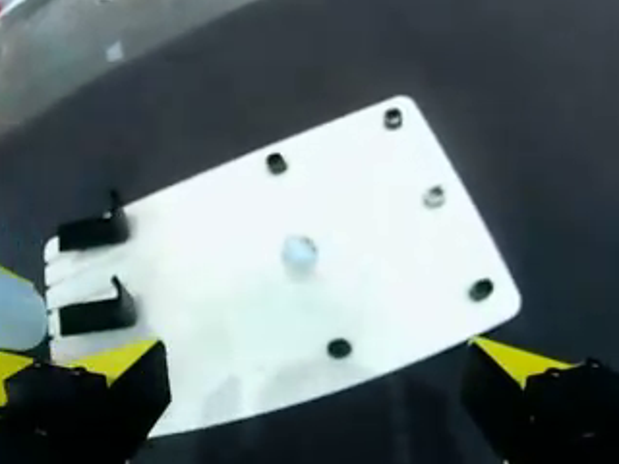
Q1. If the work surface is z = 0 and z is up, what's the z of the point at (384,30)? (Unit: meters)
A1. 0.000 meters

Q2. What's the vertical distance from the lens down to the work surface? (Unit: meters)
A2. 0.219 meters

